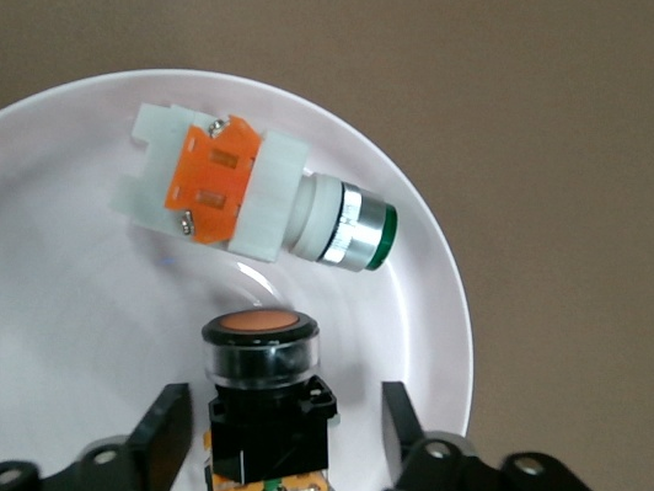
Prompt: Find a pink plate. Give the pixel, then the depth in millimetres.
Response: (x=31, y=339), 140 millimeters

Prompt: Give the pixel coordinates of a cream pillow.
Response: Cream pillow not found.

Prompt: Can you tell if the surface at (x=396, y=447) is more than 180 millimeters away from the camera? (Y/N)
Response: N.

Prompt: Where in the image do you see any orange switch, and how far from the camera (in millimetres)?
Response: (x=263, y=394), 131 millimeters

